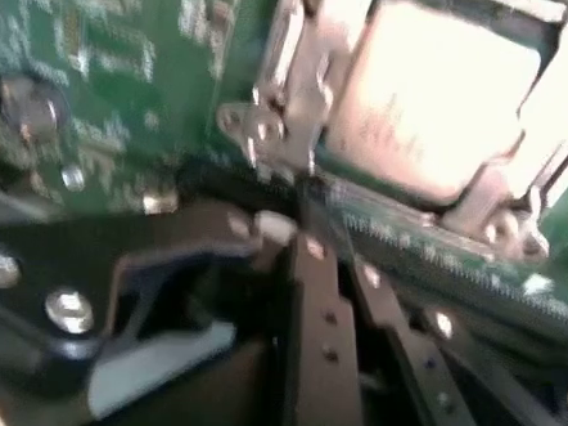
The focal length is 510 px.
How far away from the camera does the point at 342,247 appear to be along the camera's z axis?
0.433ft

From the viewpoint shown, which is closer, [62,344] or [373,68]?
[62,344]

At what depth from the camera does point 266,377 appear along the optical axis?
0.264ft

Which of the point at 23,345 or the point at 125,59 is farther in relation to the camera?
the point at 125,59

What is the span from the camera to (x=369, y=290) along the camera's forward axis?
0.116 m

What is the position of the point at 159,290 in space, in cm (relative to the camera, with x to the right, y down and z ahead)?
(-2.4, 1.5, 9.8)

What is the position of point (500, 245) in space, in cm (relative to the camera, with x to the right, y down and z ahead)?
(6.0, 0.9, 14.2)

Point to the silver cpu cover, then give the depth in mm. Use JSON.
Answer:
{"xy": [293, 54], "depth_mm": 131}

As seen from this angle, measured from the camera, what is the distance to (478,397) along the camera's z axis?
0.100 m

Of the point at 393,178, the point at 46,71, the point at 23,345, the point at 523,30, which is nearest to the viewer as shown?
the point at 23,345

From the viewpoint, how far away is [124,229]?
0.314 feet

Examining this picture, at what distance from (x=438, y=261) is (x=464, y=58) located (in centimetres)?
6.3

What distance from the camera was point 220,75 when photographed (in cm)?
14.6

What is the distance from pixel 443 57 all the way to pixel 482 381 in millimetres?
72

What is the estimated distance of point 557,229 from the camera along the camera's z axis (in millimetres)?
141

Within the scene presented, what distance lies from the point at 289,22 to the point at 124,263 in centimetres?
7.5

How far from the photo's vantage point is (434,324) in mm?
114
